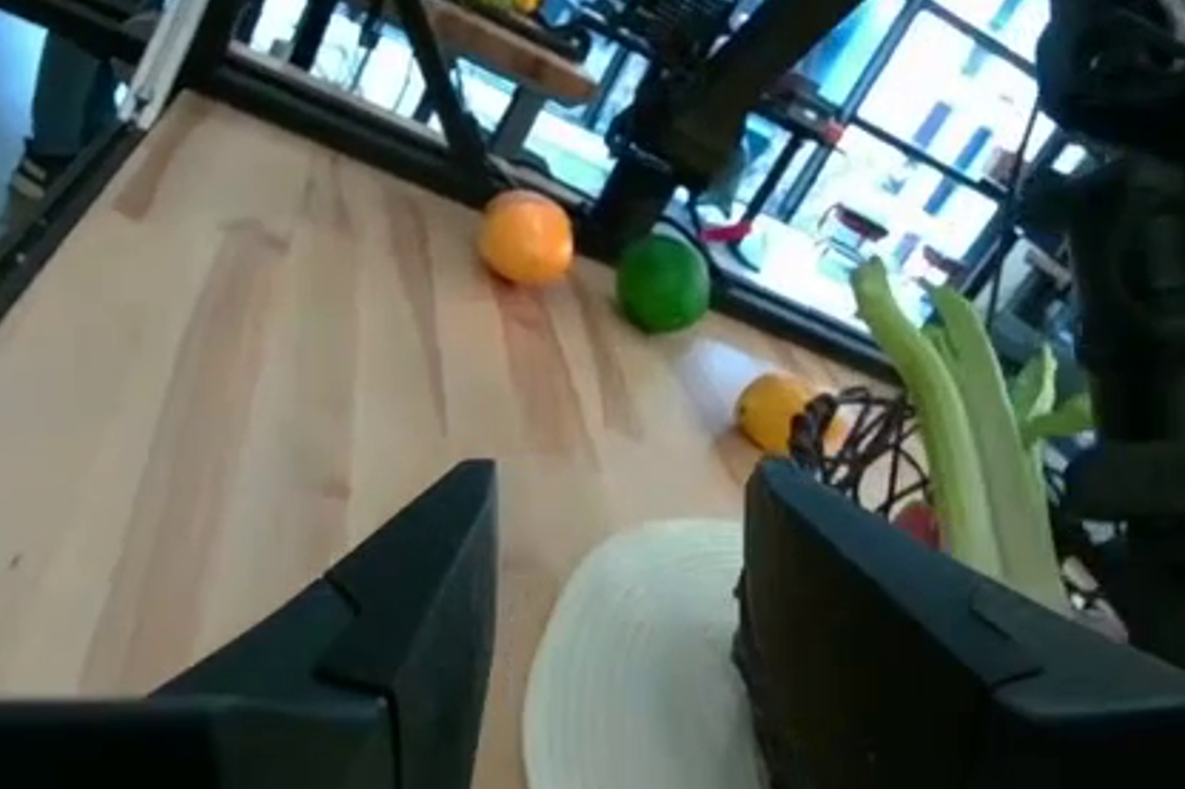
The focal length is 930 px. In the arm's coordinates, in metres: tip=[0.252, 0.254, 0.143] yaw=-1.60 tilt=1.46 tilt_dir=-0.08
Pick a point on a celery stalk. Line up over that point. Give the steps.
Celery stalk: at (961, 499)
Where the gripper would land: below the image
Offset right in the image ≈ 0.208 m
Offset up in the image ≈ 0.221 m
Image right, in the arm's axes = (cos(yaw), sin(yaw)) = (cos(-1.60), sin(-1.60)) = (-0.029, -1.000)
Image up, in the arm's axes = (-sin(yaw), cos(yaw)) = (1.000, -0.029)
Move = offset right * image right + offset up * image up = 0.208 * (-0.029, -1.000) + 0.221 * (1.000, -0.029) = (0.215, -0.214) m
New position = tip + move = (0.252, 0.254) + (0.215, -0.214) = (0.467, 0.040) m
Distance to move = sqrt(0.215^2 + (-0.214)^2) = 0.303 m
Lined up to begin with (within 0.02 m)? 0.303 >= 0.02, so no
